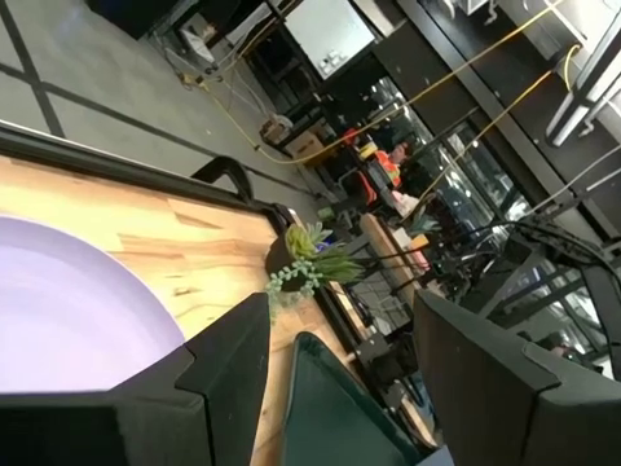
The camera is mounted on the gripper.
camera to the surface at [167, 251] distance pls
484 millimetres
Which one is more distant from the lens: the surface at [351, 145] or the surface at [458, 352]?
the surface at [351, 145]
does the surface at [58, 306] sit closer to the lens than the surface at [606, 89] does
yes
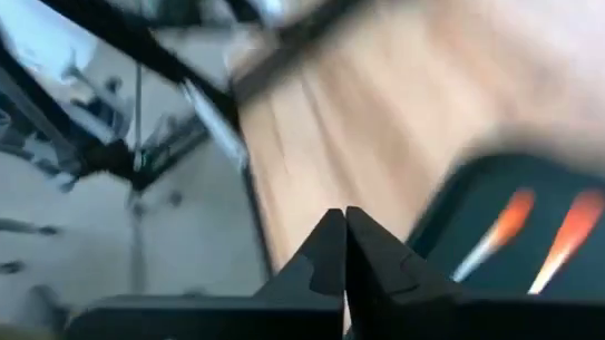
camera to the surface at [174, 243] distance pls
1697 millimetres
Which one is more distant from the lens: the surface at [430, 35] or the surface at [25, 263]?
the surface at [25, 263]
does the surface at [582, 62] sit closer to the lens than the surface at [486, 27] does
yes
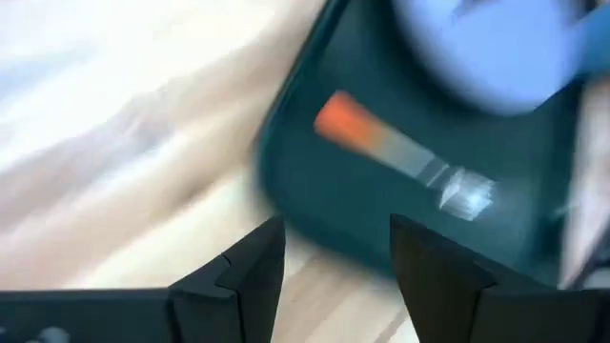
camera to the surface at [90, 75] distance pls
206 millimetres
does the surface at [321, 270] sit closer to the lens than the surface at [507, 44] does
yes
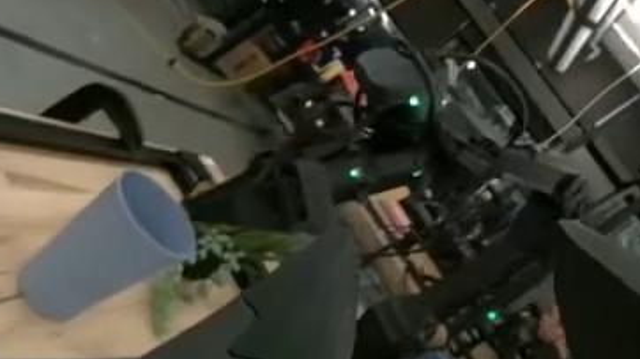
camera to the surface at [253, 15] distance pls
5126 millimetres
does the surface at [499, 175] sit closer to the lens than the surface at [324, 207] does
no
